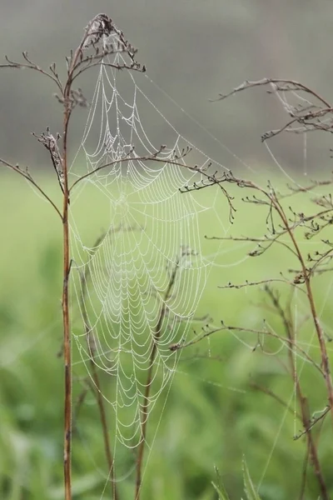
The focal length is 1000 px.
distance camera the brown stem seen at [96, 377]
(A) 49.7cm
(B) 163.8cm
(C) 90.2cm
C

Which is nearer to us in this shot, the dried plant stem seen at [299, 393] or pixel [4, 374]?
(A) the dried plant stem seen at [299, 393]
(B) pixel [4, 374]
A

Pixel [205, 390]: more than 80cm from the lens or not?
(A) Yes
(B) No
A

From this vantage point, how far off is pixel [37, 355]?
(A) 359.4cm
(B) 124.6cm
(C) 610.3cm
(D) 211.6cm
B

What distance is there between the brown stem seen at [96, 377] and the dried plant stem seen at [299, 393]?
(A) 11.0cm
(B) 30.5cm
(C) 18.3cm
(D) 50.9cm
C

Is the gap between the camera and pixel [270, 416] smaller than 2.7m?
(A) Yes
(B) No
A

